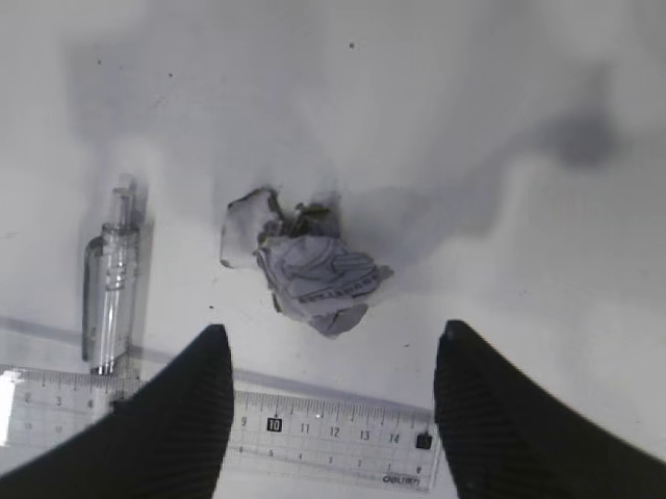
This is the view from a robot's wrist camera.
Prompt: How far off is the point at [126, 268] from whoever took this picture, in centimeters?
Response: About 16.0 centimeters

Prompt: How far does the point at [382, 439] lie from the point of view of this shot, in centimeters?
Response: About 17.2 centimeters

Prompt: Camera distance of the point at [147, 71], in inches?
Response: About 6.0 inches

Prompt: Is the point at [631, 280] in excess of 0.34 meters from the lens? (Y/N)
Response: N

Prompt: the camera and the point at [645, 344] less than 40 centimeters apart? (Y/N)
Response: Y

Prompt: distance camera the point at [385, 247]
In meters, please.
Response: About 0.158 meters

